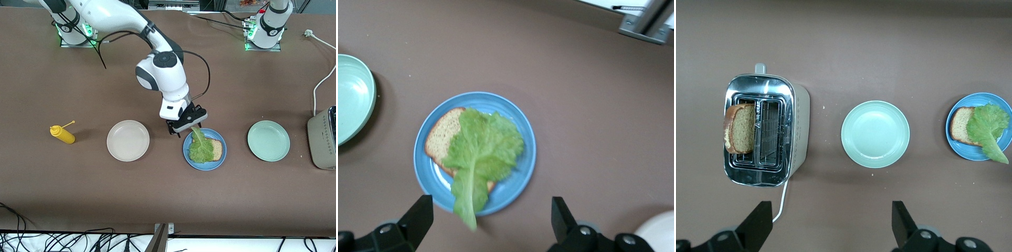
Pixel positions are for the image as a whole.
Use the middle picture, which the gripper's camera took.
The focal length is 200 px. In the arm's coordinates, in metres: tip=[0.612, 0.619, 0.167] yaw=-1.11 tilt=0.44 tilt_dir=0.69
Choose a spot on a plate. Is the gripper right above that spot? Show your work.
Plate: at (522, 173)
Spot straight below the gripper: (509, 197)
Offset right in the picture ≈ 0.020 m
Offset up in the picture ≈ 0.035 m
Picture right, in the arm's axes = (cos(yaw), sin(yaw)) = (cos(-1.11), sin(-1.11)) = (0.445, -0.896)
Picture up, in the arm's axes = (-sin(yaw), cos(yaw)) = (0.896, 0.445)
Move = offset right × picture right + offset up × picture up = 0.020 × (0.445, -0.896) + 0.035 × (0.896, 0.445) = (0.040, -0.002) m
New position = tip + move = (0.612, 0.619) + (0.040, -0.002) = (0.652, 0.617) m
Length of the move = √(0.040² + (-0.002)²) = 0.040 m
Lined up (within 0.02 m)? 0.040 ≥ 0.02, so no
